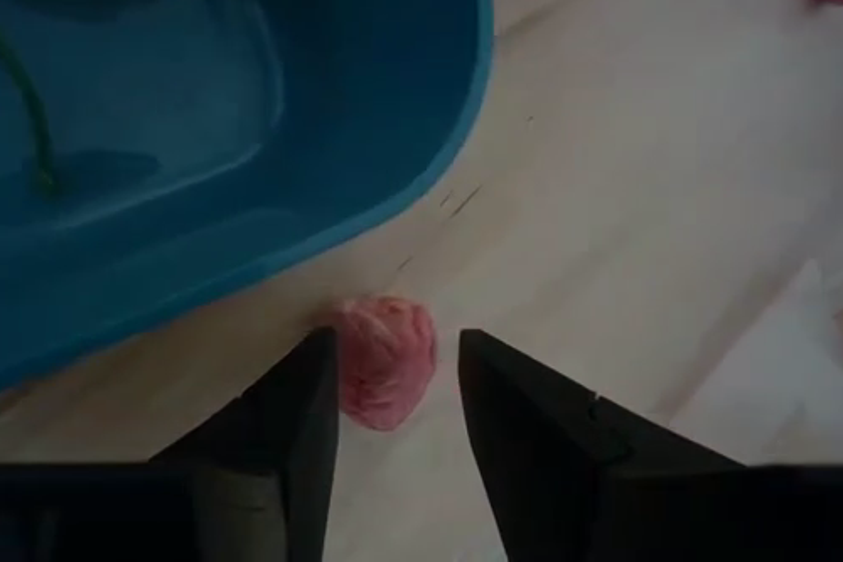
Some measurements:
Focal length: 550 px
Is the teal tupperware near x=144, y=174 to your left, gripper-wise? Yes.
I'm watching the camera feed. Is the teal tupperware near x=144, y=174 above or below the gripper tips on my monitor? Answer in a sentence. The teal tupperware near x=144, y=174 appears above the gripper tips in the photo.
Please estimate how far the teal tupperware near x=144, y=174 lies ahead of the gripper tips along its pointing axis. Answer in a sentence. The forward offset of the teal tupperware near x=144, y=174 from the gripper's fingertips along the approach axis is 14 millimeters.
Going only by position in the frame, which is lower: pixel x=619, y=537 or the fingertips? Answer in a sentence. Pixel x=619, y=537 is lower in the frame.
